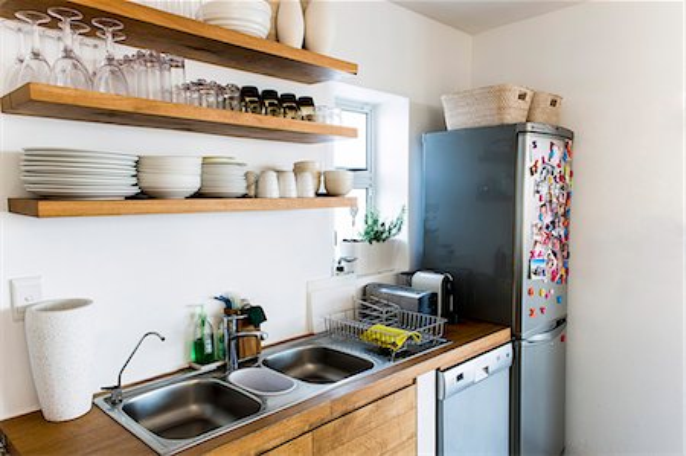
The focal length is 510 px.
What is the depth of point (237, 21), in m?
1.71
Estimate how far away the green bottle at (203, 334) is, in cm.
193.3
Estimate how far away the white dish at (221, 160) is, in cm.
173.6
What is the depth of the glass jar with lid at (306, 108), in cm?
198.6
